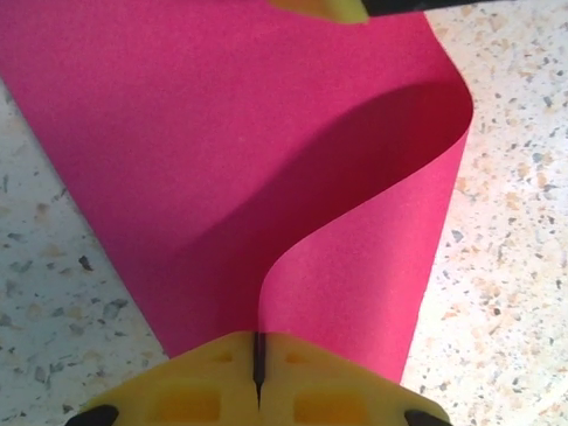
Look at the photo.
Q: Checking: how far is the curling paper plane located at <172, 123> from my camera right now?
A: Approximately 99 mm
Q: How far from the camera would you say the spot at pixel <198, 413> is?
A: Approximately 72 mm
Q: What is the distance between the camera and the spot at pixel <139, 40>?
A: Approximately 95 mm
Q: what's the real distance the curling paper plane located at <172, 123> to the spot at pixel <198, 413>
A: Approximately 59 mm
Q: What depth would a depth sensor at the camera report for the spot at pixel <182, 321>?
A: Approximately 104 mm
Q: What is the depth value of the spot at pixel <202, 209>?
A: Approximately 103 mm
